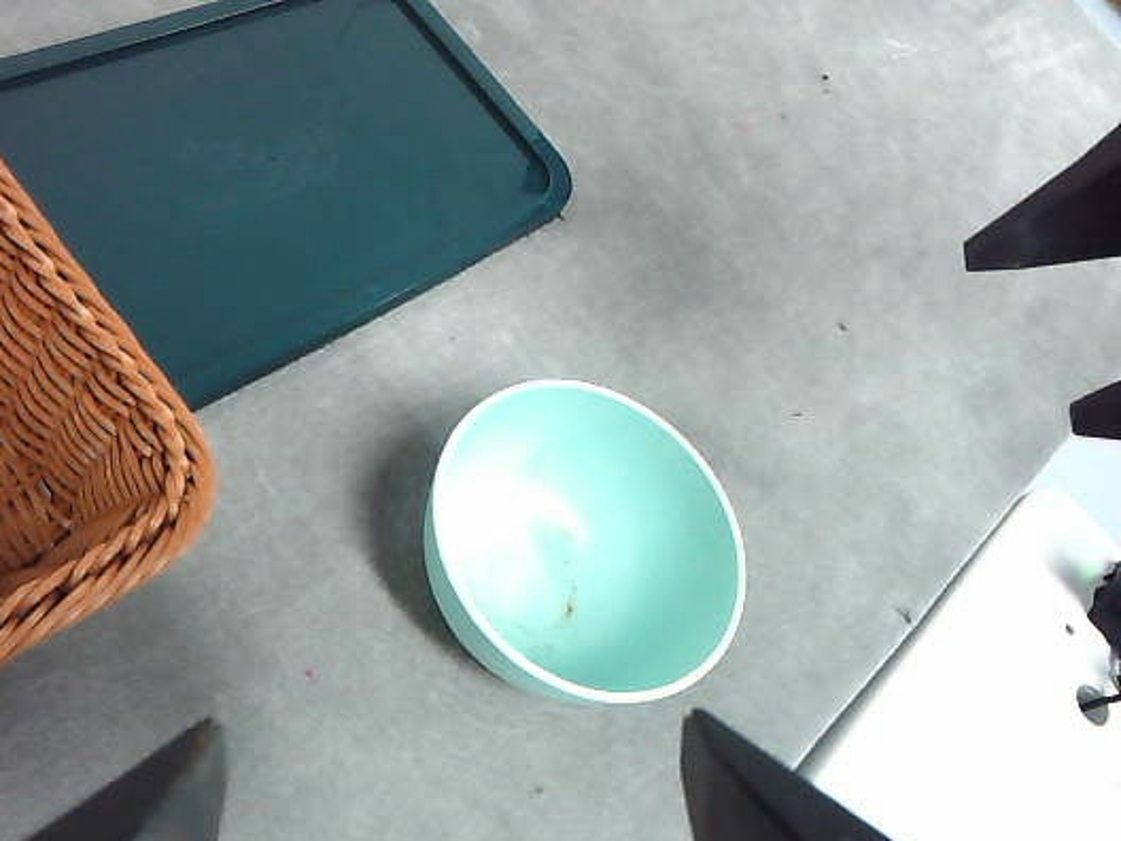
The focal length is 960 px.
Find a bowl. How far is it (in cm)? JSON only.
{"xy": [589, 542], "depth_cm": 40.1}
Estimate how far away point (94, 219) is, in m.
0.373
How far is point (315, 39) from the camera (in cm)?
45.7
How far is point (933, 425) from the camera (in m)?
0.511
